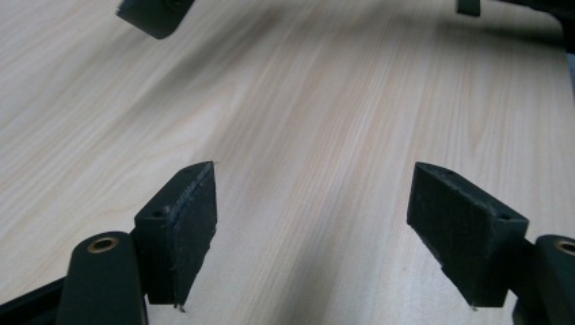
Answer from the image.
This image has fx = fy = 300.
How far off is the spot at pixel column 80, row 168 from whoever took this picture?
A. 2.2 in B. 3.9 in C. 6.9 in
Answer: C.
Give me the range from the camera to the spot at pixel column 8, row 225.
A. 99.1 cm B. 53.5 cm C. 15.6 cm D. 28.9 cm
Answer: C.
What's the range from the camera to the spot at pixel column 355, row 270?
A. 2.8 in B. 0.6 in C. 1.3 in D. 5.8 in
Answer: D.
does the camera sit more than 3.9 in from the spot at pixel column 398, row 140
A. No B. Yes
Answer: B.
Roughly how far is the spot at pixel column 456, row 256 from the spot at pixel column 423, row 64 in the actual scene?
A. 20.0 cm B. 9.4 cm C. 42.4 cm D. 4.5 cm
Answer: A.
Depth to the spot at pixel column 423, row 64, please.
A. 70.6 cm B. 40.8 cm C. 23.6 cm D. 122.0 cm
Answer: C.
